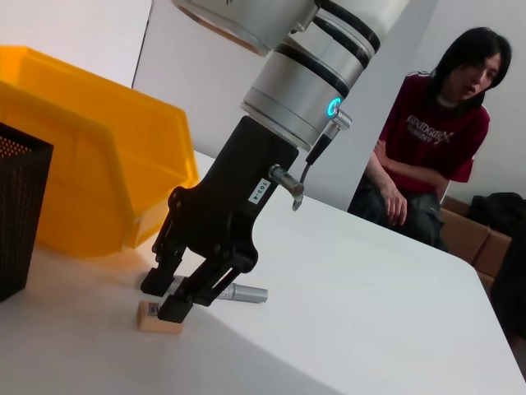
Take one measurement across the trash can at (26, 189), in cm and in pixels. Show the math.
Actual span ≈ 10.2 cm
Edge pixels: (26, 135), (26, 279)
Apparent span = 279 - 135 = 144 px
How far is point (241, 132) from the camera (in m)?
0.330
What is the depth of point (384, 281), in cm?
58.6
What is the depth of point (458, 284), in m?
0.658
